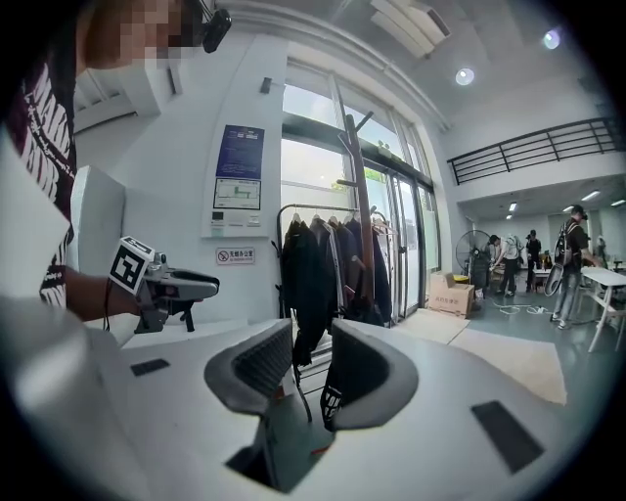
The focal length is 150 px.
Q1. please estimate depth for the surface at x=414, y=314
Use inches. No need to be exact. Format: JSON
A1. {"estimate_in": 85}

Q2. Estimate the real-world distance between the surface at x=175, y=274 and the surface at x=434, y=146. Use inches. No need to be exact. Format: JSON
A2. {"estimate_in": 196}

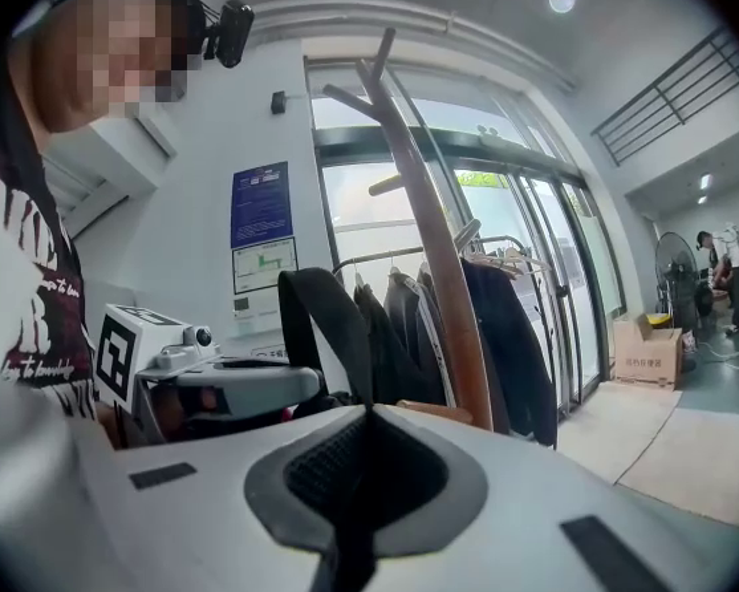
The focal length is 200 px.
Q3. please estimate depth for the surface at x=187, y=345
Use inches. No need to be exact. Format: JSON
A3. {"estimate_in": 6}

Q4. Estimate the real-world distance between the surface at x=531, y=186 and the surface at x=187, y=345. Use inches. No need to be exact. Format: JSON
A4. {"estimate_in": 98}

